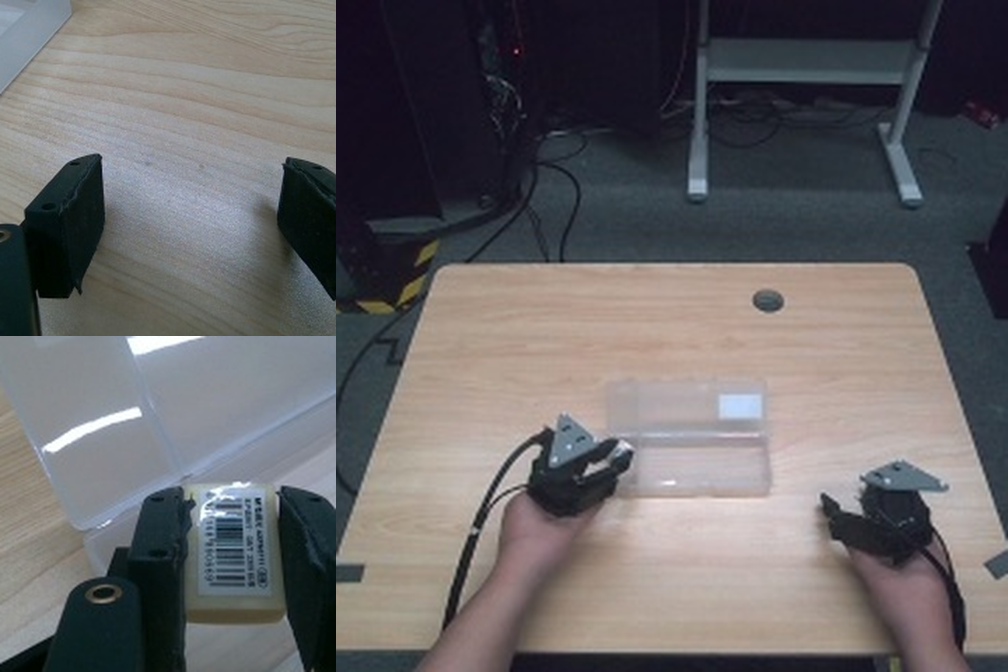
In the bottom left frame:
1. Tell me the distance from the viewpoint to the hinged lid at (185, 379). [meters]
0.156m
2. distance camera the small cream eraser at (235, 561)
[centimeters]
9.4cm
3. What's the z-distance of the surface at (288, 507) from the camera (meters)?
0.094m
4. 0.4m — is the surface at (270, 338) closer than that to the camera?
yes
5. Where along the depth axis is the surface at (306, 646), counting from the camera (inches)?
3.2in
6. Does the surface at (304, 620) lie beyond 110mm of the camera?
no
